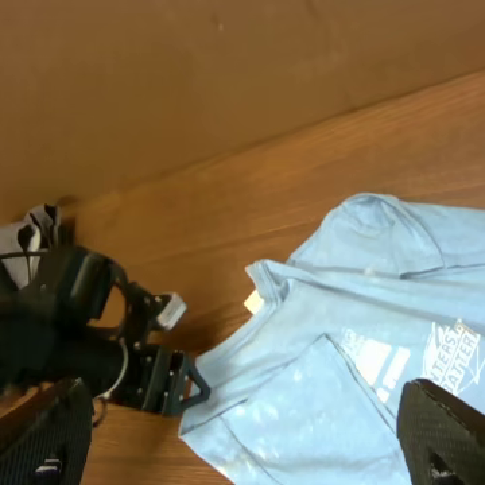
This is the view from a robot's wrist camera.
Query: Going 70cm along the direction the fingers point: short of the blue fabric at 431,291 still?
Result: no
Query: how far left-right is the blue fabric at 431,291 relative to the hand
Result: right 8.1in
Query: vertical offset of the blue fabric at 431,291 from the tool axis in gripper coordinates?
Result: down 7.1in
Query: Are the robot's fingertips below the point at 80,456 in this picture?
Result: no
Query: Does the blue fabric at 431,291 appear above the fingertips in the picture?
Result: yes
